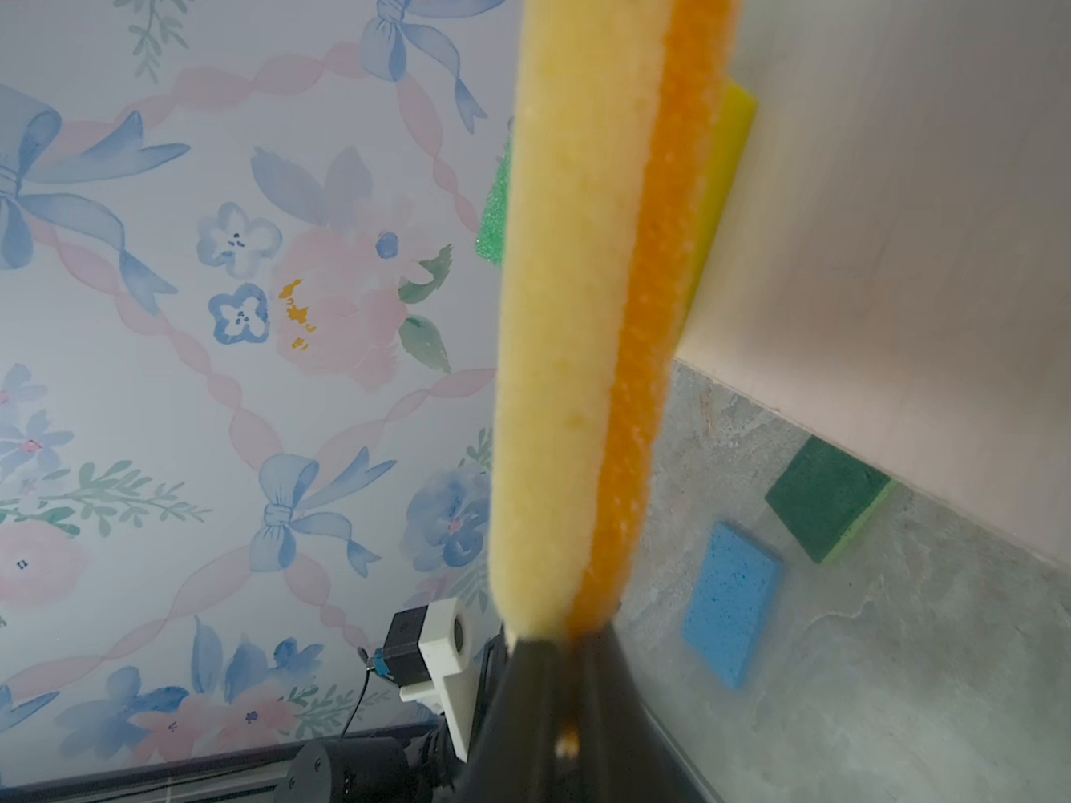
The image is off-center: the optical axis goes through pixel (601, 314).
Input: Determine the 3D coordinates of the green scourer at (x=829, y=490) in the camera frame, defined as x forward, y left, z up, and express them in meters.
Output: (0.459, -0.224, -0.133)
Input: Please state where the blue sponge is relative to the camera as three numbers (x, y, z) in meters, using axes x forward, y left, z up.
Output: (0.518, -0.165, -0.230)
